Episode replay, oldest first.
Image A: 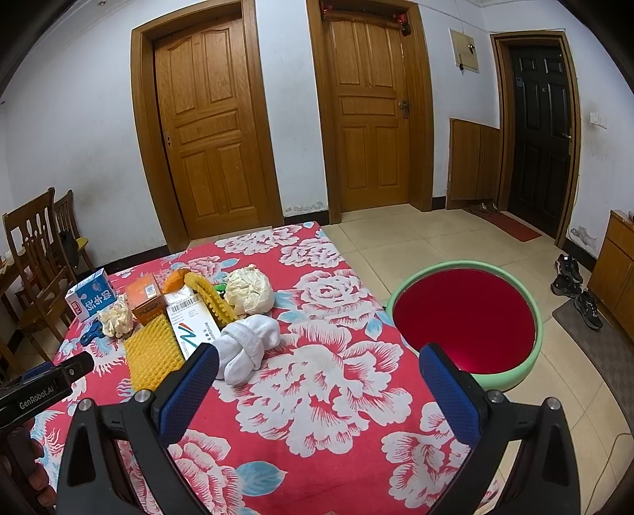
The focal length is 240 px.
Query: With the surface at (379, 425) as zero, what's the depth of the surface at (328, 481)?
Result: roughly -3.4 centimetres
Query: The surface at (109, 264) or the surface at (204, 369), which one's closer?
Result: the surface at (204, 369)
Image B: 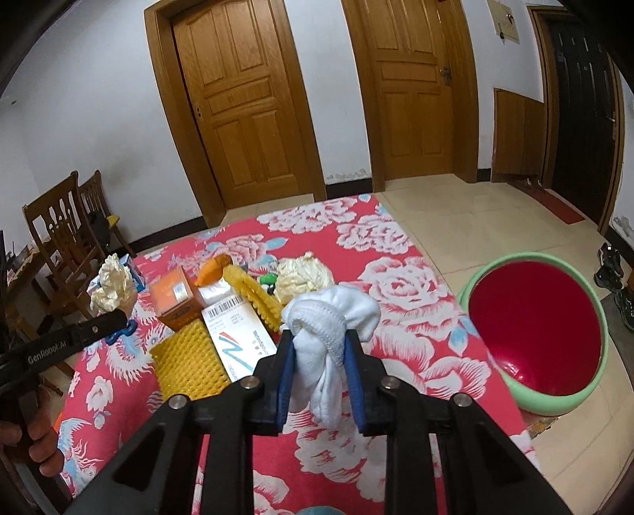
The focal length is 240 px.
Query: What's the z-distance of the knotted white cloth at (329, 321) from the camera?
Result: roughly 11.8 centimetres
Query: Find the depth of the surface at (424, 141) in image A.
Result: roughly 169.8 centimetres
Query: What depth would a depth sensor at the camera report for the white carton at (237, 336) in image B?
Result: roughly 20.5 centimetres
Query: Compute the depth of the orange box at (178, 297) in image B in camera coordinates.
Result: roughly 20.1 centimetres
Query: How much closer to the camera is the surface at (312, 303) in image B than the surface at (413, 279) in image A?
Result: 25.8 centimetres
